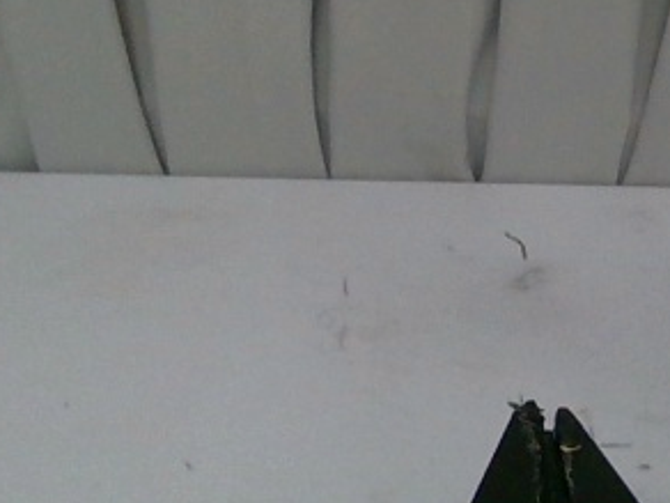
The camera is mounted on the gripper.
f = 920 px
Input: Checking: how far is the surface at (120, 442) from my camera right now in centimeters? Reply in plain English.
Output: I'd say 49.2 centimetres.
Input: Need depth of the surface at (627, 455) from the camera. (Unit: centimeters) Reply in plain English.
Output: 46.7 centimetres or so.
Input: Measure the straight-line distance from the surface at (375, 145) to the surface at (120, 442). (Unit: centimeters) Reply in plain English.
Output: The distance is about 29.5 centimetres.
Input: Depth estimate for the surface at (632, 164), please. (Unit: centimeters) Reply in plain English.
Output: I'd estimate 67.8 centimetres.
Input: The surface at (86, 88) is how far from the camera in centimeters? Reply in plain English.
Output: Somewhere near 66.1 centimetres.
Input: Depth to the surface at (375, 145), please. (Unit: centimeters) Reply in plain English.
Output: Close to 68.2 centimetres.
